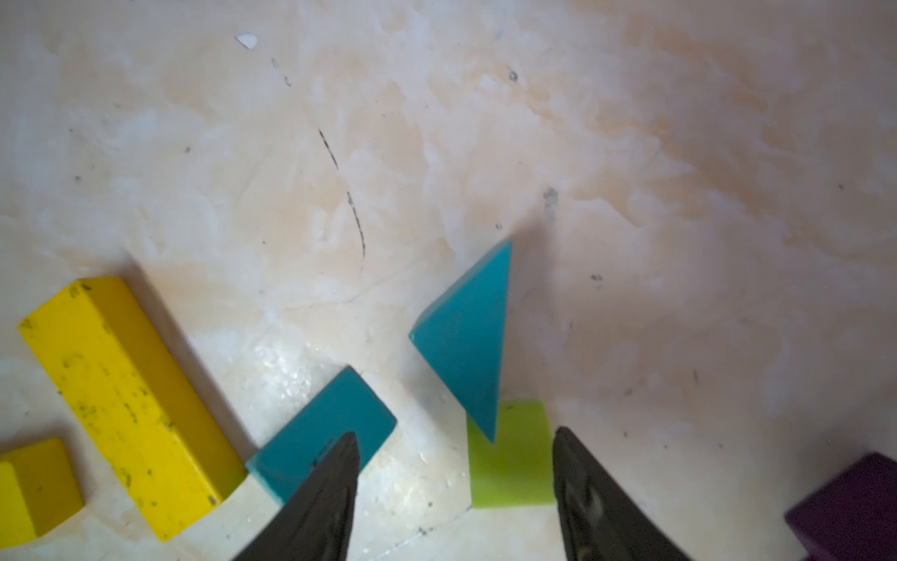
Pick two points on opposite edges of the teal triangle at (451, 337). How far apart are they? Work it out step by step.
Actual size ≈ 2.7 cm
Edge pixels: (410, 334), (503, 341)
Size in the image = √((503 - 410)² + (341 - 334)²) = 93 px
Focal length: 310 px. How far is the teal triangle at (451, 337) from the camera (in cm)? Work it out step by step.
Distance from the camera = focal length · actual size / size in the image = 310 · 2.7 / 93 = 9.0 cm
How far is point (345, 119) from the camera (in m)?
0.119
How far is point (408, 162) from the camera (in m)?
0.119
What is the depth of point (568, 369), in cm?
12.1
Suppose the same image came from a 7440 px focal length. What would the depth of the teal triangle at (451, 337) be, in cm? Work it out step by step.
Distance from the camera = focal length · actual size / size in the image = 7440 · 2.7 / 93 = 216.0 cm
